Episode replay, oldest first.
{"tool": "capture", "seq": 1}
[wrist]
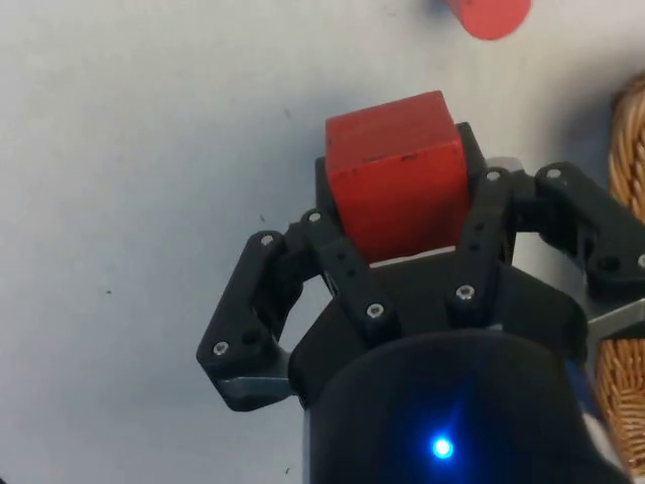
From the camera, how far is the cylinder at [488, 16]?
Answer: About 24.8 centimetres.
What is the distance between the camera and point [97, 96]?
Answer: About 32.0 centimetres from the camera.
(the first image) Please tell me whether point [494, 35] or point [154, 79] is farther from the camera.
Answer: The more distant is point [154, 79].
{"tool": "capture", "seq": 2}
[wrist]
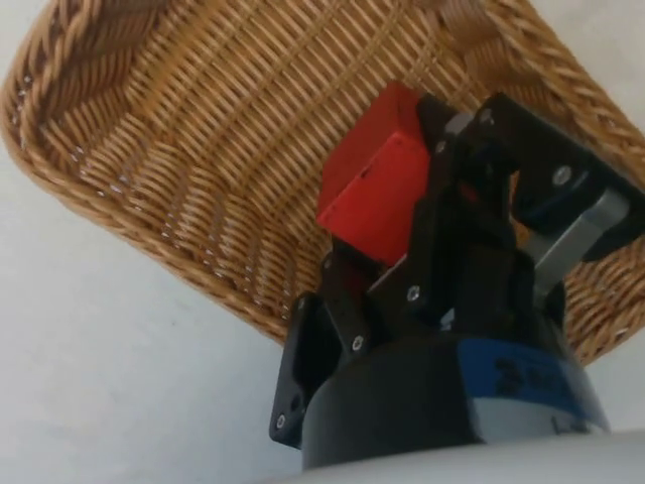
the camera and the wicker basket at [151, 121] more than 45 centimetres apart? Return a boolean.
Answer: false
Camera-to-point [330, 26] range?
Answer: 27.8 centimetres or so.
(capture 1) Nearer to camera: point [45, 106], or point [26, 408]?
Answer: Point [45, 106] is in front.
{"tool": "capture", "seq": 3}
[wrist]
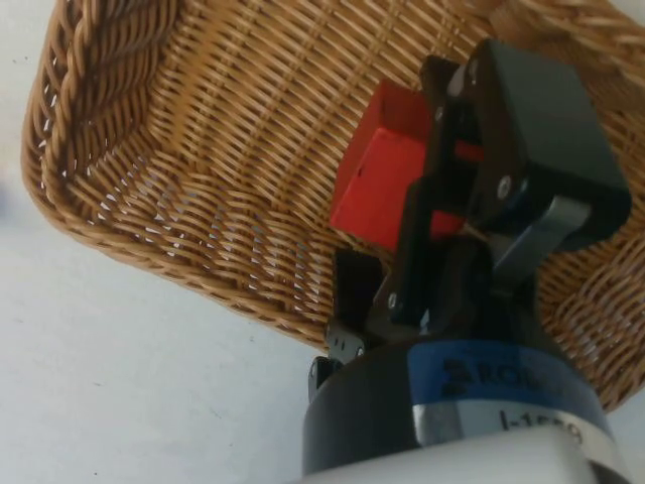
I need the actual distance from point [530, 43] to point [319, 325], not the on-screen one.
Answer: They're about 15.4 centimetres apart.
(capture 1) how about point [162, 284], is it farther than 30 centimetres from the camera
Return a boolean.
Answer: true
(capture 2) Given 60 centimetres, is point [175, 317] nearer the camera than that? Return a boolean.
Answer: true
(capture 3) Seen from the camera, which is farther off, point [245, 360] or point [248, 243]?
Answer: Point [245, 360], by depth.
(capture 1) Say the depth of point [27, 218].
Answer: Close to 36.1 centimetres.
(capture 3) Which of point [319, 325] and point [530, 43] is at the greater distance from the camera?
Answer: It's point [319, 325].
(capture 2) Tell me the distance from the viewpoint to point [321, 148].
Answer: About 30.8 centimetres from the camera.
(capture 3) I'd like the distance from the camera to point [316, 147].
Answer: 29.0 centimetres.
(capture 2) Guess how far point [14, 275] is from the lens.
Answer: Looks like 36.8 centimetres.
